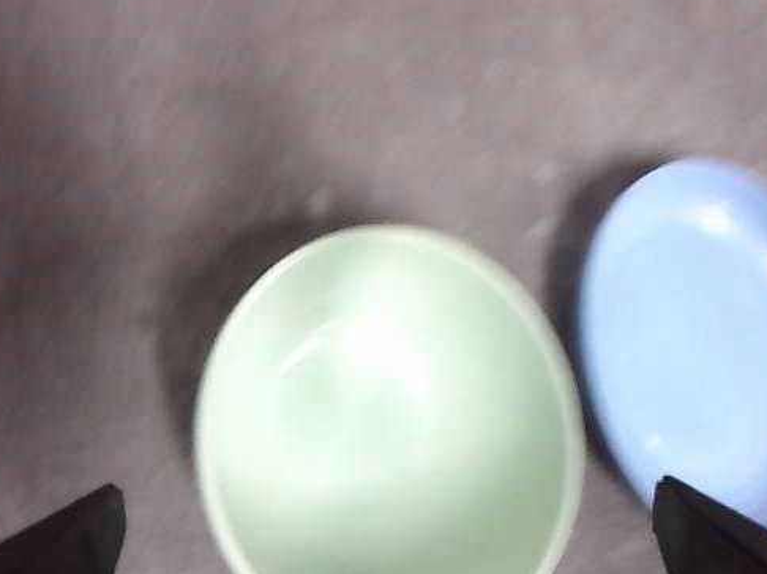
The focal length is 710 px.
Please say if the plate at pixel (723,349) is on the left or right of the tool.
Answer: right
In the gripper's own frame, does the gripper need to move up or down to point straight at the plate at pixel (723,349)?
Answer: down
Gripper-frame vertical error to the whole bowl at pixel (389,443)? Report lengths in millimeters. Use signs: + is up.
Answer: -70
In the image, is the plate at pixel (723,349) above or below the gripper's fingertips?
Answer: above
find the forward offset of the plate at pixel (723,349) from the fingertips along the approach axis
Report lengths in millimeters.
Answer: 252
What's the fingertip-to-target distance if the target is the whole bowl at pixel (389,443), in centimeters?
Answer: 15.9
